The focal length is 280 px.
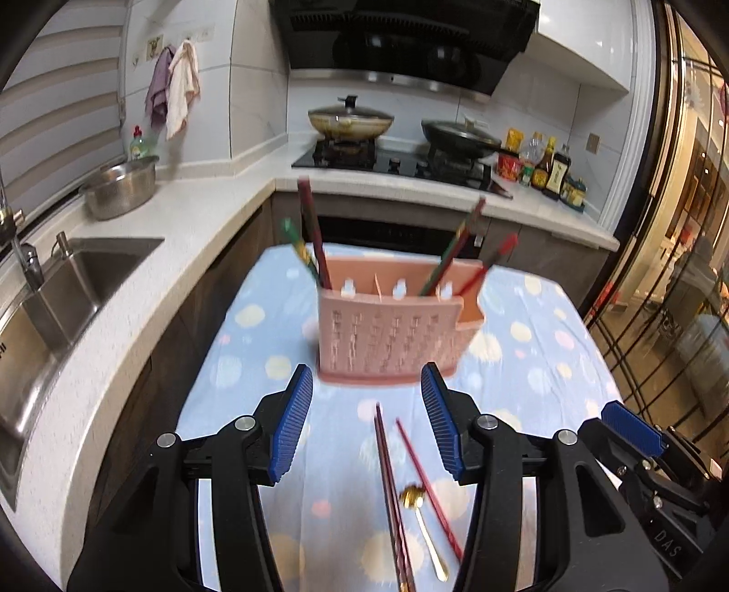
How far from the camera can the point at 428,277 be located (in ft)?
1.015

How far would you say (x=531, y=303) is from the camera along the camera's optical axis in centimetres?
50.1

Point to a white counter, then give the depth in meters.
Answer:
(151,273), 0.355 meters

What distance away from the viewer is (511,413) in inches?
12.38

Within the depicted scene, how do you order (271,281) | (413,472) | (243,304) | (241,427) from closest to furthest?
(241,427) < (413,472) < (243,304) < (271,281)

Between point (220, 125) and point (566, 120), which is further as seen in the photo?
point (566, 120)

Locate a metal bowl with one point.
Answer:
(121,191)

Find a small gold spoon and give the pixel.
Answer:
(422, 524)

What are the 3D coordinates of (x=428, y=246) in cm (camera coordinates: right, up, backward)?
(20.5, 15.8, -88.2)

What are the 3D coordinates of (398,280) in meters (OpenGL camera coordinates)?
(0.037, 0.016, -0.309)

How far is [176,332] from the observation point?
1.231 ft

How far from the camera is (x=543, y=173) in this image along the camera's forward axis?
99.7 centimetres

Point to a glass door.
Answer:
(684,273)

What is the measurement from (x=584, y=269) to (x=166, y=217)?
1.417 metres

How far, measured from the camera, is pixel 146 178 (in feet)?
1.769

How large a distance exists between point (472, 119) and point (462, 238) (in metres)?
0.851

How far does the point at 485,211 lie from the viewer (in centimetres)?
77.2

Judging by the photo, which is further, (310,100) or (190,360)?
(310,100)

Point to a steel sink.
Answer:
[69,283]

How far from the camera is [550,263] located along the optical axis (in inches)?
35.02

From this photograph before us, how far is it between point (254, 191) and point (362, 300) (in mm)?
548

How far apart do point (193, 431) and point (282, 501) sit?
5.09 inches

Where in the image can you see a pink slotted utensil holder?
(392, 326)
